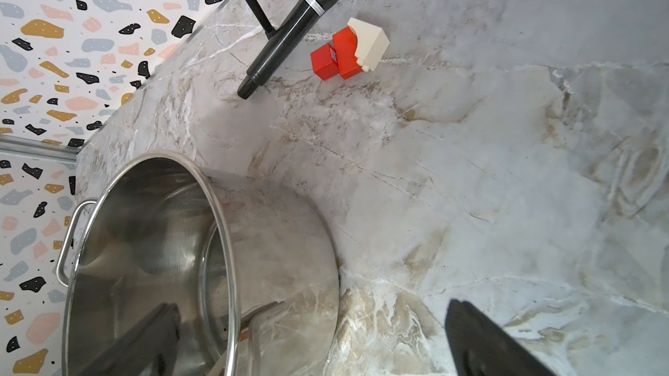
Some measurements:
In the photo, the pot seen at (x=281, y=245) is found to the left of the gripper.
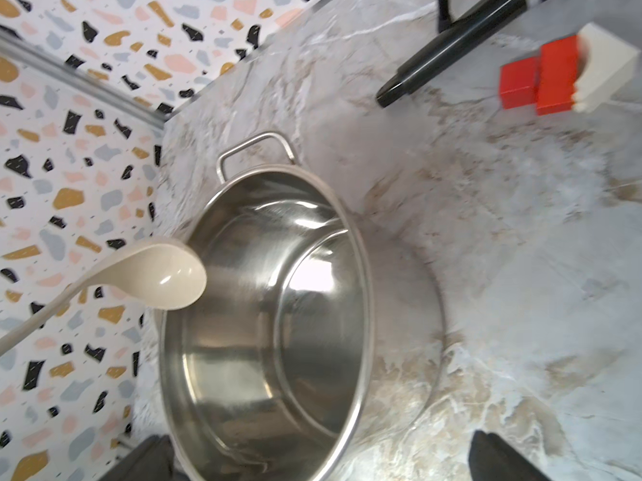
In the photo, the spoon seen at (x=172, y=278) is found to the left of the gripper.
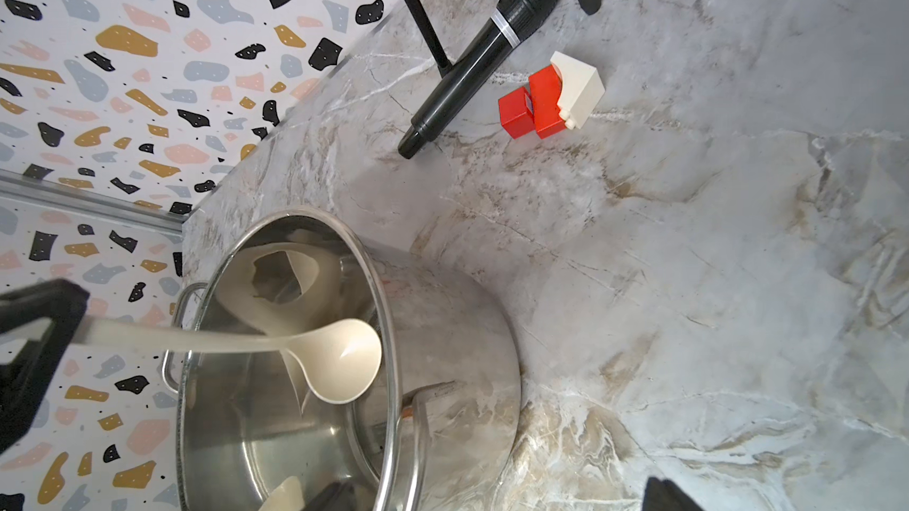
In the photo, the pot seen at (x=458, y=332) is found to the left of the gripper.
